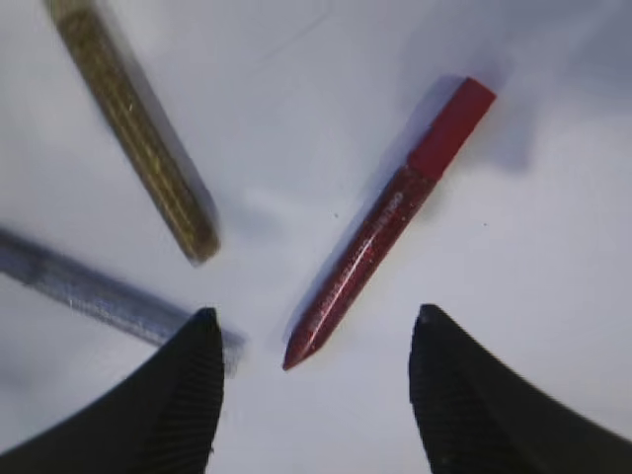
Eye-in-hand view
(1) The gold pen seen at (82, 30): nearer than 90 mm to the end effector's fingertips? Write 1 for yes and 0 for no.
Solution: 0
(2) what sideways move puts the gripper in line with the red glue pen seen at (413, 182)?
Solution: 35 mm to the right
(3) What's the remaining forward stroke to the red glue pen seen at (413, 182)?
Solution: ~53 mm
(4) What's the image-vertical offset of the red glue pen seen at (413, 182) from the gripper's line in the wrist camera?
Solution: 17 mm up
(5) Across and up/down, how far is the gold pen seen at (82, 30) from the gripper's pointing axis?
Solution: 79 mm to the left, then 62 mm up
